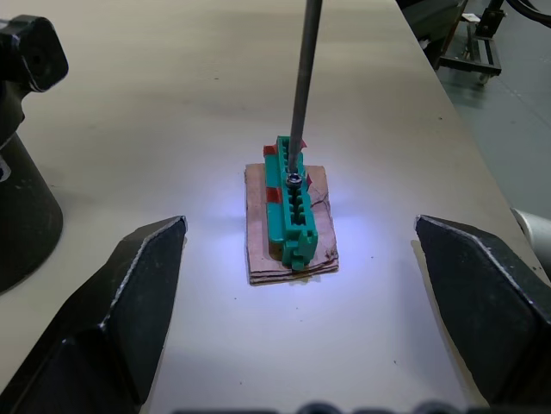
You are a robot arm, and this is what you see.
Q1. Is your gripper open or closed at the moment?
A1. It's open.

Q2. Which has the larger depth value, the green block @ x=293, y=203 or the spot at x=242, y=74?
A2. The spot at x=242, y=74.

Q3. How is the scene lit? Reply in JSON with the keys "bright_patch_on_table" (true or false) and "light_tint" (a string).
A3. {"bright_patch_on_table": true, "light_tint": "bluish-white"}

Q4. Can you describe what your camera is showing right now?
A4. A green, slotted plastic part with red bits sits on a piece of brown, cardboard-like material on a pale tabletop, with a thin metal rod reaching down to it and dark gripper jaws on either side.

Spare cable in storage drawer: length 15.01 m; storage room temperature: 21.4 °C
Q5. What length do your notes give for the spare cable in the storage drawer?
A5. The spare cable is listed as 15.01 m long.

